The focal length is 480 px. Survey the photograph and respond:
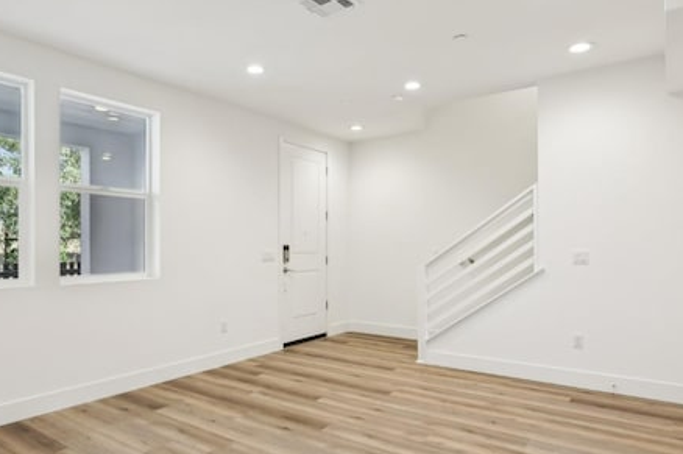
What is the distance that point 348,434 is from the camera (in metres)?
3.19

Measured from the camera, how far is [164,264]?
444cm

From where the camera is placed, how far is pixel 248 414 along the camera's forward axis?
354 centimetres

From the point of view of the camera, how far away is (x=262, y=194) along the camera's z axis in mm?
5646

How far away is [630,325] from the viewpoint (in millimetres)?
4230

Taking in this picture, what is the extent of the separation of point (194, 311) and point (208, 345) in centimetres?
41

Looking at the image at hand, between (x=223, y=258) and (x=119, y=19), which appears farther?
(x=223, y=258)

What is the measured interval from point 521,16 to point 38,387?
4342 millimetres

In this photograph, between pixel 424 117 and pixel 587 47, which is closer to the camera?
pixel 587 47

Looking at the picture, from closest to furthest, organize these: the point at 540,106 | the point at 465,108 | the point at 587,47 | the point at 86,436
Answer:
the point at 86,436 < the point at 587,47 < the point at 540,106 < the point at 465,108

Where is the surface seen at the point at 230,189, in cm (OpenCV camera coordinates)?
(-122, -40, 519)

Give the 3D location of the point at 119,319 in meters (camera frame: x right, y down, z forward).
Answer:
(-1.93, 0.80, 4.01)

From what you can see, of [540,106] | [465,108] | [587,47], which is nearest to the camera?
[587,47]

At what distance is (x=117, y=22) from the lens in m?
3.28

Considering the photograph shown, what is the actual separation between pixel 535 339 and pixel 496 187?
6.94 ft

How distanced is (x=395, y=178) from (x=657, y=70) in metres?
3.25

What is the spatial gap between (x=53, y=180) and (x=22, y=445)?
1.91m

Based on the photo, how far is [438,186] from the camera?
6.51 meters

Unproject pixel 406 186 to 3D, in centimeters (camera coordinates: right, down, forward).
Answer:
(87, -55, 675)

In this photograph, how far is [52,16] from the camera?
3.16 m

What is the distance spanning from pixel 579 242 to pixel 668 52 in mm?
1691

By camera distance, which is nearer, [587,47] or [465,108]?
[587,47]

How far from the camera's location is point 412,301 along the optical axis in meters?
6.65
